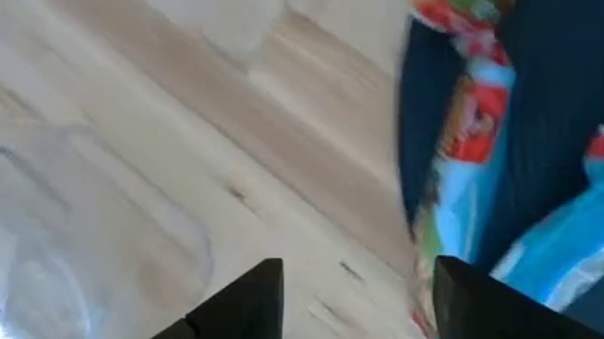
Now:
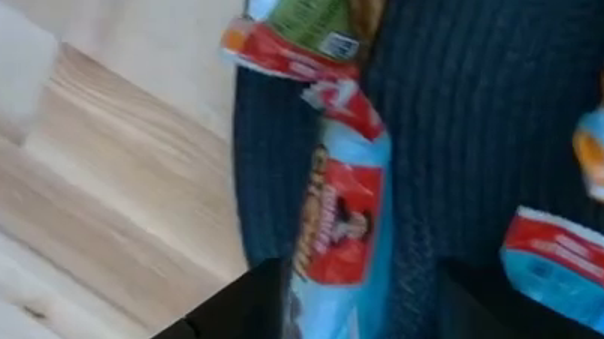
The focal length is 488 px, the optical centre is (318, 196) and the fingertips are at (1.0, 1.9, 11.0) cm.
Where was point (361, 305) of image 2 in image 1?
[483, 184]
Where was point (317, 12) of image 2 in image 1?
out of view
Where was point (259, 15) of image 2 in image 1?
out of view
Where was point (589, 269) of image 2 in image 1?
out of view
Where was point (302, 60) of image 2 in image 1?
[460, 20]
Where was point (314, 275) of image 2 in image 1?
[453, 154]
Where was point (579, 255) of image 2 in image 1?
out of view
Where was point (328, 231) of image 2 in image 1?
[466, 126]
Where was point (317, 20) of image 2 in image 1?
out of view
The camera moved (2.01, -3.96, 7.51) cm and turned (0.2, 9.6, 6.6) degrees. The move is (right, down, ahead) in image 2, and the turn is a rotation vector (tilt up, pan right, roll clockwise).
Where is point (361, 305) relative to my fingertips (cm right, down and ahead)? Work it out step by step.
Same point in image 1: (483, 184)
Lens distortion: small
Corrected for the turn = (483, 184) rotated by (-0.2, -9.6, -6.6) degrees = (394, 173)
Disparity in y = 173 - 305 = -132 px
Pixels from centre = 173 - 196 = -23 px
Depth = (focal length × move down - pixels from centre × move ahead) / disparity = (488 × (-3.96) - (-23) × 7.51) / (-132) = (-1932.48 - (-172.73)) / (-132) = -1759.75 / (-132) = 13.3 cm
Right of the camera = (x - centre x) × depth / focal length = (361 - 318) × 13.3 / 488 = 1.2 cm
Down from the camera = (y - centre y) × depth / focal length = (305 - 196) × 13.3 / 488 = 3.0 cm
Offset = (right, down, depth) - fingertips = (1.2, 3.0, 13.3) - (1.0, 1.9, 11.0) = (0.2, 1.1, 2.3) cm
Would the fingertips close on that exact spot? no
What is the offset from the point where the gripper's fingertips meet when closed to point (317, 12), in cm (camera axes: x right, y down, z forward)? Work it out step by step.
Same point in image 1: out of view, so can't triangulate
Depth by eye ≈ 12.5 cm
Right of the camera = (x - centre x) × depth / focal length = (317 - 318) × 12.5 / 488 = 0.0 cm
Down from the camera = (y - centre y) × depth / focal length = (12 - 196) × 12.5 / 488 = -4.7 cm
Offset = (right, down, depth) - fingertips = (0.0, -4.7, 12.5) - (1.0, 1.9, 11.0) = (-1.0, -6.6, 1.5) cm
Would the fingertips close on that exact spot? no
